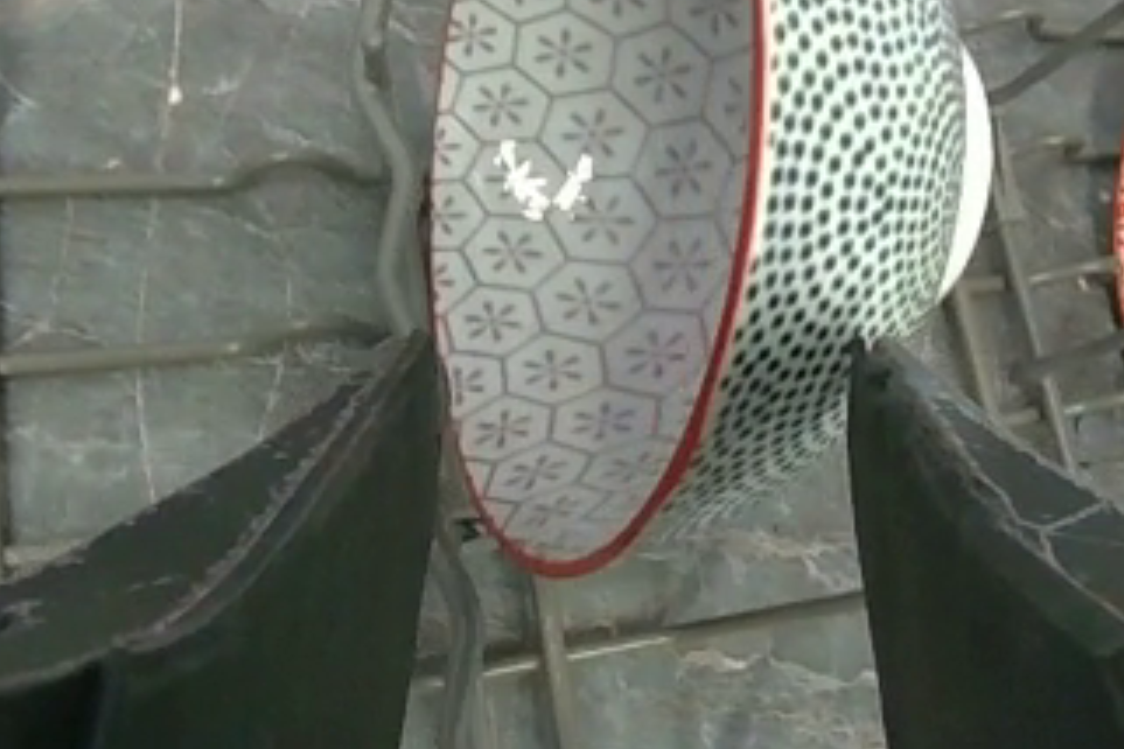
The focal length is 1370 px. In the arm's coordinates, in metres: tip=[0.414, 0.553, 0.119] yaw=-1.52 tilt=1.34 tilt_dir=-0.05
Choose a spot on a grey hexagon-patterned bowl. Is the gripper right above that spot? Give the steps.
Grey hexagon-patterned bowl: pixel (709, 162)
Going straight down, the gripper lands at: (640, 382)
Error right in the picture ~ 0.026 m
Error up in the picture ~ 0.050 m
Picture right, in the arm's axes = (cos(yaw), sin(yaw)) = (cos(-1.52), sin(-1.52)) = (0.051, -0.999)
Picture up, in the arm's axes = (-sin(yaw), cos(yaw)) = (0.999, 0.051)
Move = error right * picture right + error up * picture up = 0.026 * (0.051, -0.999) + 0.050 * (0.999, 0.051) = (0.051, -0.023) m
New position = tip + move = (0.414, 0.553) + (0.051, -0.023) = (0.465, 0.530) m
Distance to move = sqrt(0.051**2 + (-0.023)**2) = 0.056 m
Lined up (within 0.02 m)? 0.056 >= 0.02, so no
